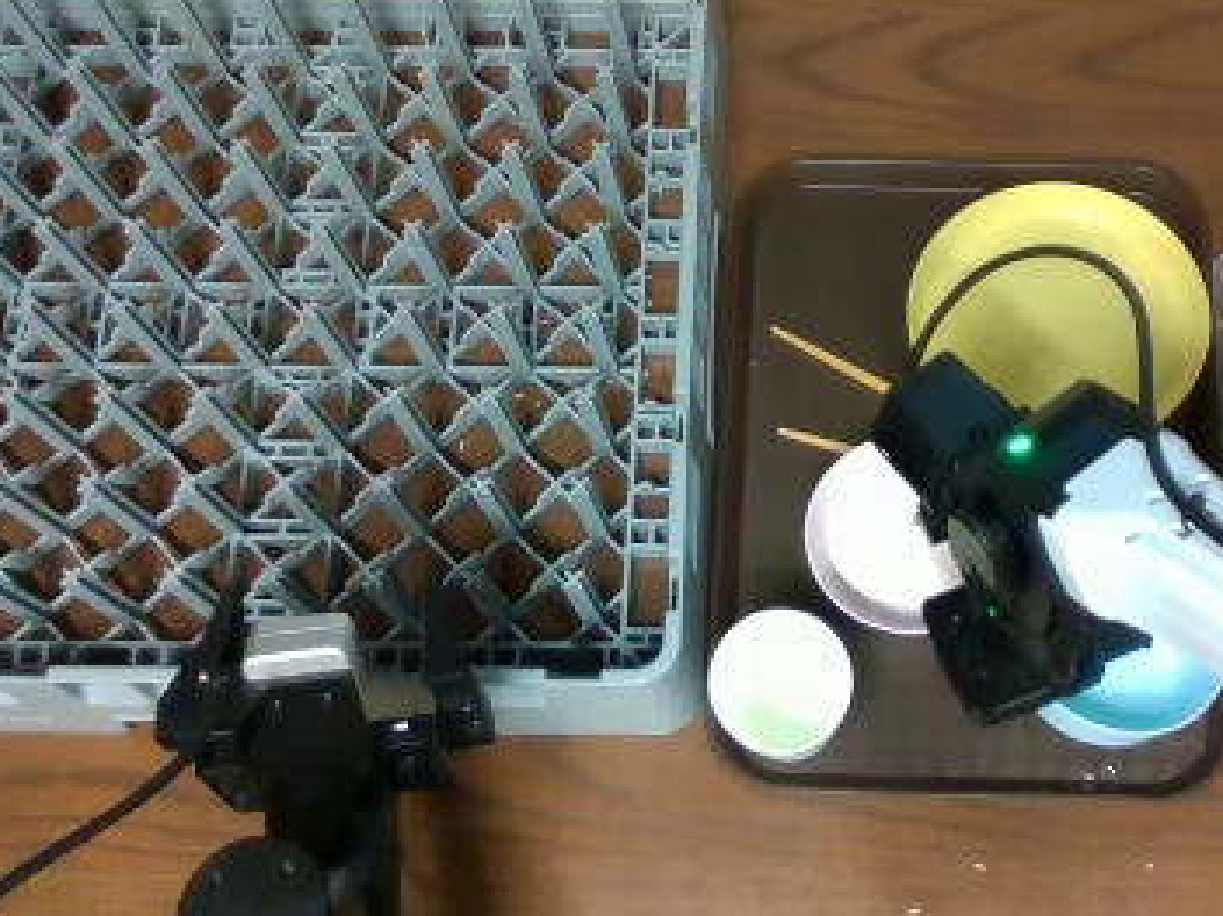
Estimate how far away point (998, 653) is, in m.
0.78
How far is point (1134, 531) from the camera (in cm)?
58.0
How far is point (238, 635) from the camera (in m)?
0.75
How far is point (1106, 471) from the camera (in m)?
0.61
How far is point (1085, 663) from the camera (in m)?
0.78
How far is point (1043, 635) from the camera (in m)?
0.73
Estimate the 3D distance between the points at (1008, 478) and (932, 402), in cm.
9.8
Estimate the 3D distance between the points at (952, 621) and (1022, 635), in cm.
6.2
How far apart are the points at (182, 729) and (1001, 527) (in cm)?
36.7
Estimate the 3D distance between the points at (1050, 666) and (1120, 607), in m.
0.17
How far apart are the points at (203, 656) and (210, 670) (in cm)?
1.0
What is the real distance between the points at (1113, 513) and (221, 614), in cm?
41.2
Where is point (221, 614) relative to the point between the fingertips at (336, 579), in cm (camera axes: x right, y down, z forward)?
-4.5, 1.4, -2.7
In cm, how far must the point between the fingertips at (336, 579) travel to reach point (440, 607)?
6.1
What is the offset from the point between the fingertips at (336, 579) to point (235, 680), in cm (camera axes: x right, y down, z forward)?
-4.4, 4.7, -1.1
